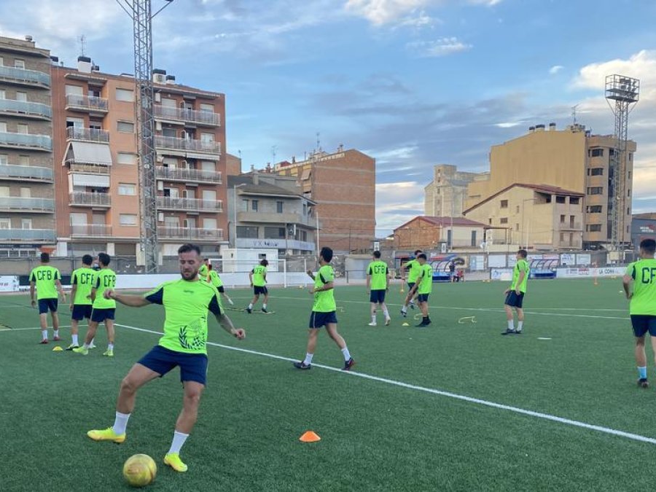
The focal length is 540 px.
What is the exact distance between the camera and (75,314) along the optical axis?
11181 mm

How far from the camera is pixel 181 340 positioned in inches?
201

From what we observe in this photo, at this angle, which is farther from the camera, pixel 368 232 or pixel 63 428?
pixel 368 232

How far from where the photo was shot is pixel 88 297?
37.2 feet

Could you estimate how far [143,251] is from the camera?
40951 millimetres

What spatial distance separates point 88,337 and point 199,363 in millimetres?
6568

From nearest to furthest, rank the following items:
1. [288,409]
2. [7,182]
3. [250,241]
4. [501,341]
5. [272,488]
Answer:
[272,488] < [288,409] < [501,341] < [7,182] < [250,241]

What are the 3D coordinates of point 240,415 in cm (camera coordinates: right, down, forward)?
(-103, 200, 640)

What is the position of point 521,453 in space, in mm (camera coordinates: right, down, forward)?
(1812, 1947, 5118)

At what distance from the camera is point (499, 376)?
8.40 meters

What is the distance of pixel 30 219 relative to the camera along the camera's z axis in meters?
45.3

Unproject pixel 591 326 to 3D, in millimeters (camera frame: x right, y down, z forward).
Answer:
(6834, 2099, 14198)

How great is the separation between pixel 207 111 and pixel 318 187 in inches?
930

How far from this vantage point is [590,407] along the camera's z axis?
6630mm

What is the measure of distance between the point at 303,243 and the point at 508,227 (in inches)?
1167

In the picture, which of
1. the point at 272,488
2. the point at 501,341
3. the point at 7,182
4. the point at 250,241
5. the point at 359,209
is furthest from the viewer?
the point at 359,209

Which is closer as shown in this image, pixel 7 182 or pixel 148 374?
pixel 148 374

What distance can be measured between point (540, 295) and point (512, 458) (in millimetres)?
23257

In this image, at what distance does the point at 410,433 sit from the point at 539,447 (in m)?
1.26

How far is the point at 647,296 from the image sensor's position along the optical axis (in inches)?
297

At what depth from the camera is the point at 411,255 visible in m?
62.1

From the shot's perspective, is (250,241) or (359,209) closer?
(250,241)

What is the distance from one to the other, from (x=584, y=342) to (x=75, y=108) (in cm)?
4554
